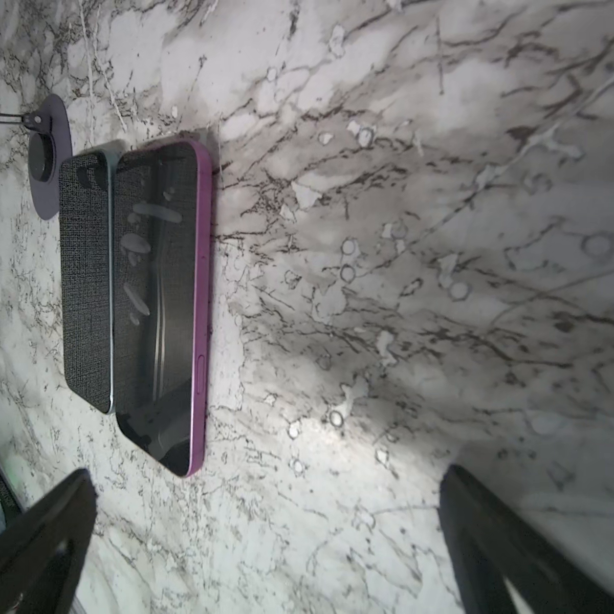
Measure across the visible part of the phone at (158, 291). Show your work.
True size ≈ 14.5 cm
Opposite edges: (154, 458), (163, 144)
Size in the image = √((163 − 154)² + (458 − 144)²) = 314 px
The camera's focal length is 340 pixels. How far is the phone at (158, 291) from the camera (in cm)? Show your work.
Distance = focal length × true size / size in the image = 340 × 14.5 / 314 = 15.7 cm
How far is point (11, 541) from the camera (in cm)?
6.9
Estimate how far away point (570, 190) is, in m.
0.08
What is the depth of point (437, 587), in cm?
10.1
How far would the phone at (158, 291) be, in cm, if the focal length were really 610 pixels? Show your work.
Distance = focal length × true size / size in the image = 610 × 14.5 / 314 = 28.2 cm
